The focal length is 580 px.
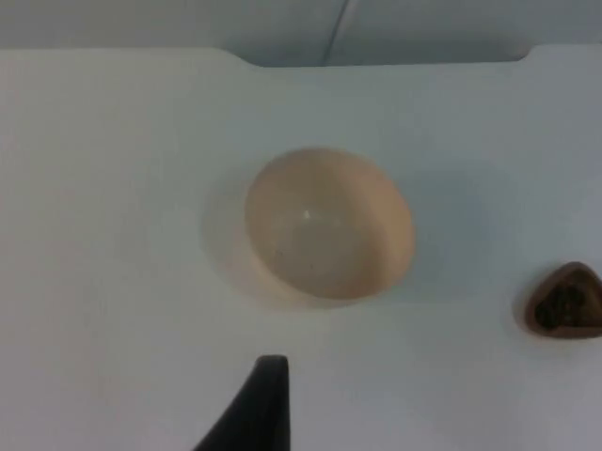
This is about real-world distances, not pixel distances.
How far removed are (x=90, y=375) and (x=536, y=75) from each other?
618mm

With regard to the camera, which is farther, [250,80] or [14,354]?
[250,80]

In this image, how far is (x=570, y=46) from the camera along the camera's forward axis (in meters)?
0.78

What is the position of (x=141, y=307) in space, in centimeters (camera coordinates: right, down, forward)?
(-13.2, 5.8, 46.8)

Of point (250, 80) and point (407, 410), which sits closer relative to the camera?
point (407, 410)

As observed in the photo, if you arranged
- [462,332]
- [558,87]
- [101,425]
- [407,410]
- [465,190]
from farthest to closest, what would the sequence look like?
[558,87] → [465,190] → [462,332] → [407,410] → [101,425]

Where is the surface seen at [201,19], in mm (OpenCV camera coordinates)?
(-103, -217, 582)

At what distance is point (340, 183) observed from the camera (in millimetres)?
532

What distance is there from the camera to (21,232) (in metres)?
0.48

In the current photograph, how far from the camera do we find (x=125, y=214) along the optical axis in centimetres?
50.5

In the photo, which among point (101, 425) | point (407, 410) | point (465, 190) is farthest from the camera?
point (465, 190)

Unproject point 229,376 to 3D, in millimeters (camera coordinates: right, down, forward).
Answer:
(-60, 111, 458)

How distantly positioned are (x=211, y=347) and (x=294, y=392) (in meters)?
0.08

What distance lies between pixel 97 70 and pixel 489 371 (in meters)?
0.47

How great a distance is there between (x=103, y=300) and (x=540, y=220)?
44.2 centimetres

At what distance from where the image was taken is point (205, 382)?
45.1 centimetres

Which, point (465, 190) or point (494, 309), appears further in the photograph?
point (465, 190)

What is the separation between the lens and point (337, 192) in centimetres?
53.9

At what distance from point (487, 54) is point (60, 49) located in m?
0.52

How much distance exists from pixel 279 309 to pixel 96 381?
15.4 cm

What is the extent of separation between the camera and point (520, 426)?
0.50 metres

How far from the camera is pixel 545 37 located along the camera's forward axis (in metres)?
0.75

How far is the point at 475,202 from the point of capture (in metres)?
0.61
